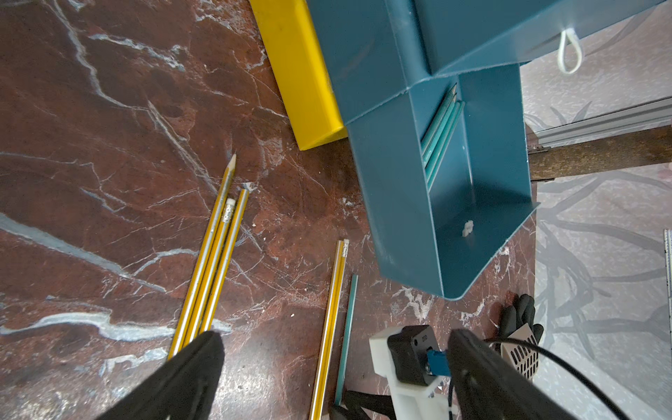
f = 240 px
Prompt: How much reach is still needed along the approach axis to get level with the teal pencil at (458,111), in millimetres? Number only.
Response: 223

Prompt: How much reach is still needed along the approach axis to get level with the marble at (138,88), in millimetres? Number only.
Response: 131

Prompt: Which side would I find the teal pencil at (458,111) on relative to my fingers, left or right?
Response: right

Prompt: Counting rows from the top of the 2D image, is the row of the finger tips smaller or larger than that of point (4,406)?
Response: smaller

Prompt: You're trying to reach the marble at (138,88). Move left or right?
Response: left

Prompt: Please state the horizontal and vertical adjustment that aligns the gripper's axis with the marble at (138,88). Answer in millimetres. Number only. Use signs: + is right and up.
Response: -145, 84

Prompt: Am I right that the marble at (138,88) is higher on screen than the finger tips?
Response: yes

